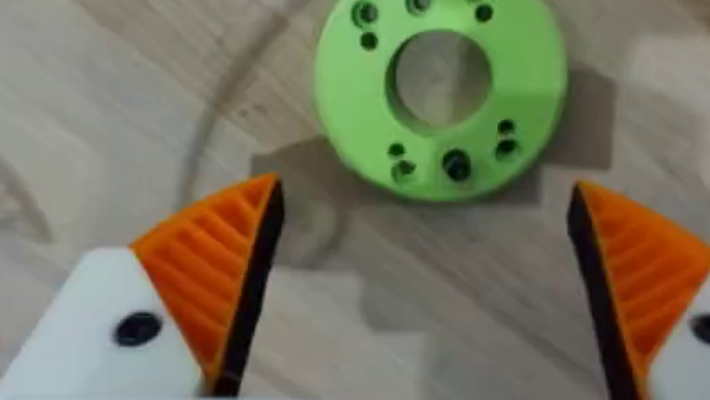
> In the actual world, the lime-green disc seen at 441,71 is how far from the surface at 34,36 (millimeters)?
157 millimeters
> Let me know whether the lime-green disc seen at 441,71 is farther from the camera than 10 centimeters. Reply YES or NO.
YES
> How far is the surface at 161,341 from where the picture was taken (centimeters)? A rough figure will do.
15 centimeters
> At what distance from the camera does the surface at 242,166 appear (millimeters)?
252 millimeters
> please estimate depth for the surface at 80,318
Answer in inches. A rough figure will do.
6 inches
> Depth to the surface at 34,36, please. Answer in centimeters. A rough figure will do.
25 centimeters
